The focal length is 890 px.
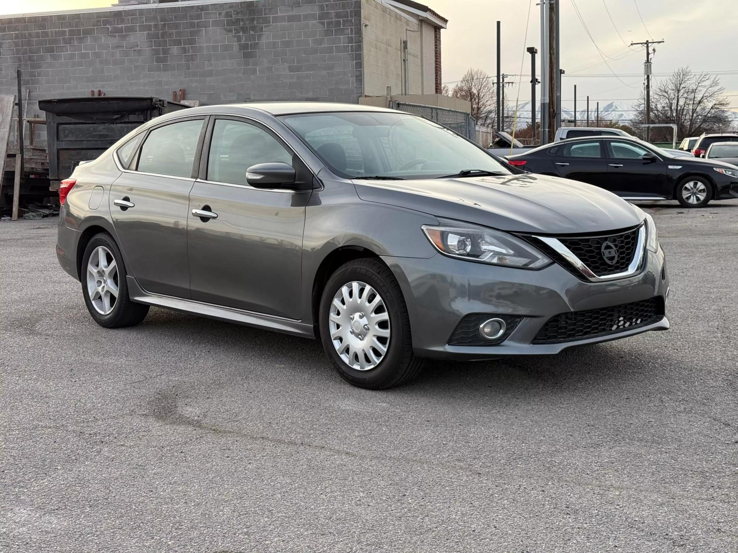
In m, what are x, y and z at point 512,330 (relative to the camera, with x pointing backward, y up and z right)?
(-4.52, -0.27, 0.73)

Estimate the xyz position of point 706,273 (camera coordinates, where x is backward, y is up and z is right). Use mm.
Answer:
(-8859, 31, 3349)

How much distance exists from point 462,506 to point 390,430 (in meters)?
0.97

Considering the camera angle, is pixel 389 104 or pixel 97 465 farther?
pixel 389 104

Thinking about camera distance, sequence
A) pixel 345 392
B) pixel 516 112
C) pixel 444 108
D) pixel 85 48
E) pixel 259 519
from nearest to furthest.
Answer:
1. pixel 259 519
2. pixel 345 392
3. pixel 516 112
4. pixel 444 108
5. pixel 85 48

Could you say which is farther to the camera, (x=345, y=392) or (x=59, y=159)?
(x=59, y=159)

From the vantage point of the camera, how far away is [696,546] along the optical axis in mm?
2932

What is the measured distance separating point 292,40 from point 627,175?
448 inches

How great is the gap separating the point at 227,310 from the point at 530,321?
2094mm

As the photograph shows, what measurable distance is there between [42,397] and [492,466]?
8.63 ft

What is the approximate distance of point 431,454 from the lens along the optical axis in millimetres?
3895

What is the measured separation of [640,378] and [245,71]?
2192 cm

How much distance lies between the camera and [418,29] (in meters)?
32.1

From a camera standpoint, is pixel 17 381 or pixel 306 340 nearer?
pixel 17 381

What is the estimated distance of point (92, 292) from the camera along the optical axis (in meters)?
6.84

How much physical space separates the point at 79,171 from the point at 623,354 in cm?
446

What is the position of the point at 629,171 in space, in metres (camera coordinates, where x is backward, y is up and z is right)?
(-17.55, 2.06, 5.12)

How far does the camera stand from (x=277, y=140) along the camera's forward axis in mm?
5523

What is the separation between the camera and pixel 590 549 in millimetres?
2922

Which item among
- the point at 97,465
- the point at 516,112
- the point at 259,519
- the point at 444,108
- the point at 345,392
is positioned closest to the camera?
the point at 259,519

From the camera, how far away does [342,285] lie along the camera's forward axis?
4930 millimetres

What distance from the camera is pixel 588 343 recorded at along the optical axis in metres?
4.61

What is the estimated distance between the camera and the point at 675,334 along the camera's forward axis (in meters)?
6.10
